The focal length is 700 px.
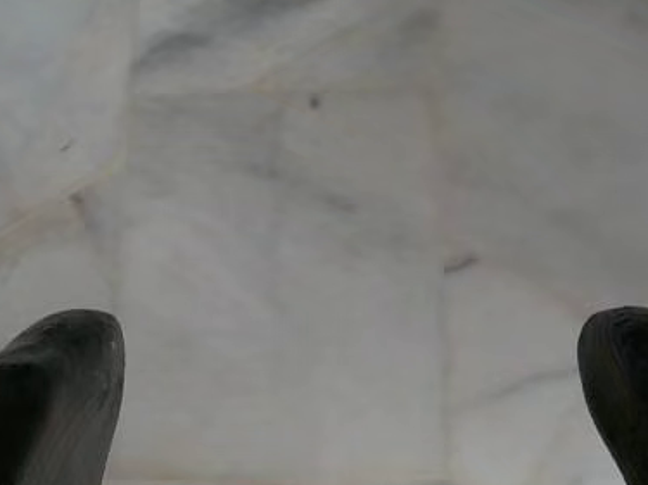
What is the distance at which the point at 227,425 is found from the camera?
0.648 m

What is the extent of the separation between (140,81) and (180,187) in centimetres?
13.2

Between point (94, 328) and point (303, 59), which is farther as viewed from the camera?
point (303, 59)

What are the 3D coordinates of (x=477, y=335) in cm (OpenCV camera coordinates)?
(14.4, 8.8, 67.9)

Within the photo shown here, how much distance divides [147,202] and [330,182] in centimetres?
18.8

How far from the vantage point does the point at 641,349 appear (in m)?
0.088

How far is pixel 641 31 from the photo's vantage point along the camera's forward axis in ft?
2.947

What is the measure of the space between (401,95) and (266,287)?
0.820ft

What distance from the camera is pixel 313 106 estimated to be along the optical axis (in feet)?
2.431

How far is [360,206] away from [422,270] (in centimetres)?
8.8

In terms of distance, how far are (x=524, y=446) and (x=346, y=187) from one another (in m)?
0.297

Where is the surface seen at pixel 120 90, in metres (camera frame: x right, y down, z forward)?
(-0.220, -0.165, 0.747)

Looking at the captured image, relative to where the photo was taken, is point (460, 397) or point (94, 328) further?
point (460, 397)

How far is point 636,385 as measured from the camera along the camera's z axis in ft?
0.293

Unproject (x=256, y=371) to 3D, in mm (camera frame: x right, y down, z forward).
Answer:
(-65, 123, 662)

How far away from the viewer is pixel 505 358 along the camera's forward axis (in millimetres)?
674

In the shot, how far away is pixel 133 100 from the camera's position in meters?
0.742

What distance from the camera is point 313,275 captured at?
690 millimetres

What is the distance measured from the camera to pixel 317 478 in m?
0.636

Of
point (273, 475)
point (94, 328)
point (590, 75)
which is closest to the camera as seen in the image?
point (94, 328)

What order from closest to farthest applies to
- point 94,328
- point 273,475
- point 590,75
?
1. point 94,328
2. point 273,475
3. point 590,75

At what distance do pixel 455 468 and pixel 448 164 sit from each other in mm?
299
